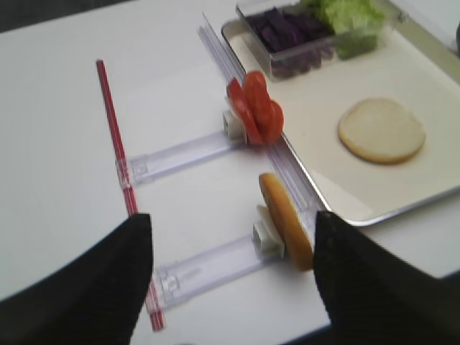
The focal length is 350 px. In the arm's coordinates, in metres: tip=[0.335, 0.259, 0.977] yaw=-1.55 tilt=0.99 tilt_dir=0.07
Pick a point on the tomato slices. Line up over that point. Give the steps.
Tomato slices: at (255, 108)
Where the gripper would land: (250, 338)
Gap right in the picture ≈ 0.016 m
Gap up in the picture ≈ 0.222 m
Picture right, in the arm's axes = (cos(yaw), sin(yaw)) = (cos(-1.55), sin(-1.55)) = (0.021, -1.000)
Picture up, in the arm's axes = (-sin(yaw), cos(yaw)) = (1.000, 0.021)
Move = gap right × picture right + gap up × picture up = 0.016 × (0.021, -1.000) + 0.222 × (1.000, 0.021) = (0.222, -0.011) m
Goal = tip + move = (0.335, 0.259) + (0.222, -0.011) = (0.557, 0.248) m
Distance to move = √(0.222² + (-0.011)²) = 0.222 m
Lined up before moving (within 0.02 m)? 0.222 ≥ 0.02, so no
